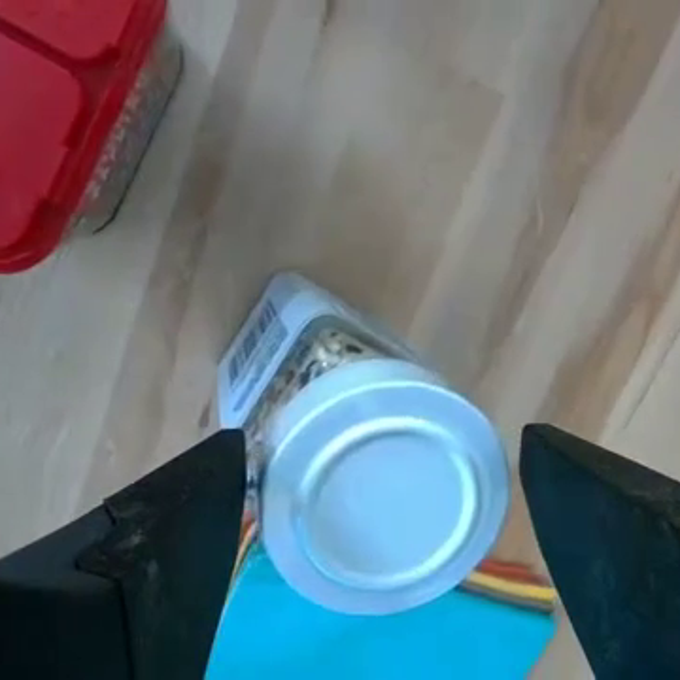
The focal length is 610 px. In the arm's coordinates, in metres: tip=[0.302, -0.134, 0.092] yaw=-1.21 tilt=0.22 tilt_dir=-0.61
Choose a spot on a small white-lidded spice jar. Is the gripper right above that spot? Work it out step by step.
Small white-lidded spice jar: at (376, 450)
Going straight down, the gripper lands at: (375, 452)
Offset right in the picture ≈ -0.003 m
Offset up in the picture ≈ 0.006 m
Picture right, in the arm's axes = (cos(yaw), sin(yaw)) = (cos(-1.21), sin(-1.21)) = (0.353, -0.936)
Picture up, in the arm's axes = (-sin(yaw), cos(yaw)) = (0.936, 0.353)
Move = offset right × picture right + offset up × picture up = -0.003 × (0.353, -0.936) + 0.006 × (0.936, 0.353) = (0.005, 0.005) m
Goal = tip + move = (0.302, -0.134) + (0.005, 0.005) = (0.307, -0.129) m
Length of the move = √(0.005² + 0.005²) = 0.007 m
Lined up (within 0.02 m)? 0.007 < 0.02, so yes
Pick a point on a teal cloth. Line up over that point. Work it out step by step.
Teal cloth: at (463, 639)
Going straight down, the gripper lands at: (375, 452)
Offset right in the picture ≈ 0.061 m
Offset up in the picture ≈ -0.119 m
Picture right, in the arm's axes = (cos(yaw), sin(yaw)) = (cos(-1.21), sin(-1.21)) = (0.353, -0.936)
Picture up, in the arm's axes = (-sin(yaw), cos(yaw)) = (0.936, 0.353)
Move = offset right × picture right + offset up × picture up = 0.061 × (0.353, -0.936) + (-0.119) × (0.936, 0.353) = (-0.090, -0.099) m
Goal = tip + move = (0.302, -0.134) + (-0.090, -0.099) = (0.212, -0.233) m
Length of the move = √((-0.090)² + (-0.099)²) = 0.134 m
Lined up before moving (within 0.02 m)? 0.134 ≥ 0.02, so no
